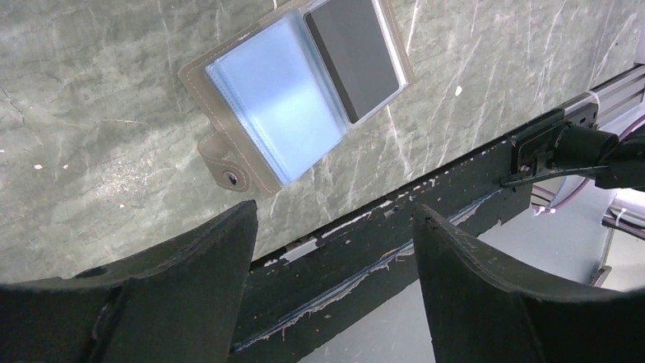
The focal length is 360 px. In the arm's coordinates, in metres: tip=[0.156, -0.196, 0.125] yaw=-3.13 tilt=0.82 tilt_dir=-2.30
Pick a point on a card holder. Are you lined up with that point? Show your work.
Card holder: pixel (299, 78)
Going straight down, the gripper lands at: (242, 151)
Offset right in the picture ~ 0.039 m
Offset up in the picture ~ 0.046 m
Picture right, in the arm's axes = (cos(yaw), sin(yaw)) = (cos(-3.13), sin(-3.13)) = (-1.000, -0.012)
Picture up, in the arm's axes = (-sin(yaw), cos(yaw)) = (0.012, -1.000)
Move = offset right * picture right + offset up * picture up = 0.039 * (-1.000, -0.012) + 0.046 * (0.012, -1.000) = (-0.038, -0.046) m
Target = tip + move = (0.156, -0.196) + (-0.038, -0.046) = (0.118, -0.242) m
Distance to move = sqrt((-0.038)**2 + (-0.046)**2) = 0.060 m
Lined up (within 0.02 m)? 0.060 >= 0.02, so no
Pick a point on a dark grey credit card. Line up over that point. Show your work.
Dark grey credit card: pixel (342, 23)
Going straight down, the gripper lands at: (242, 151)
Offset right in the picture ~ 0.073 m
Offset up in the picture ~ 0.080 m
Picture right, in the arm's axes = (cos(yaw), sin(yaw)) = (cos(-3.13), sin(-3.13)) = (-1.000, -0.012)
Picture up, in the arm's axes = (-sin(yaw), cos(yaw)) = (0.012, -1.000)
Move = offset right * picture right + offset up * picture up = 0.073 * (-1.000, -0.012) + 0.080 * (0.012, -1.000) = (-0.072, -0.081) m
Target = tip + move = (0.156, -0.196) + (-0.072, -0.081) = (0.084, -0.277) m
Distance to move = sqrt((-0.072)**2 + (-0.081)**2) = 0.108 m
Lined up to begin with (within 0.02 m)? 0.108 >= 0.02, so no
